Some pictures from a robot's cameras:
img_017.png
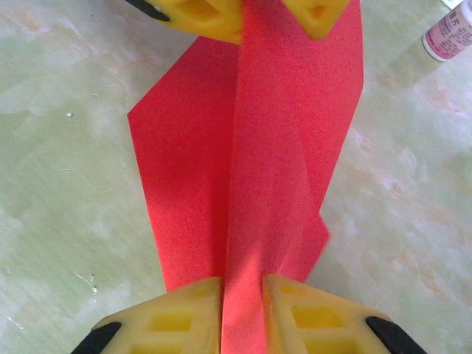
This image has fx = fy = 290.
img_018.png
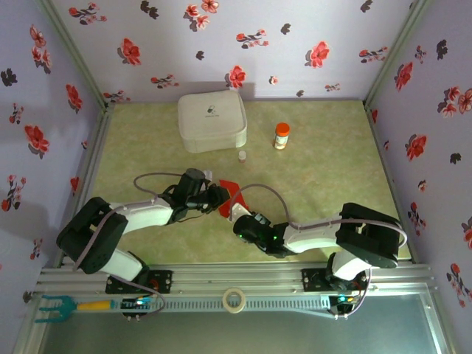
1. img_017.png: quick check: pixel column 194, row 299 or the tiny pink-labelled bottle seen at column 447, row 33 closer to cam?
pixel column 194, row 299
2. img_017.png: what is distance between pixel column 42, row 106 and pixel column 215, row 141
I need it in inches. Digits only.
2.8
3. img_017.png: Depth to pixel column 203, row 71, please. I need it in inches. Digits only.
5.6
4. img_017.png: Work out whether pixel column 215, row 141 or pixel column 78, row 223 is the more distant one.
pixel column 215, row 141
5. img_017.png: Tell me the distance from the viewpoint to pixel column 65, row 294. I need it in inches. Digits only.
3.8
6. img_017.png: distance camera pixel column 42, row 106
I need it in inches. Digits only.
4.5
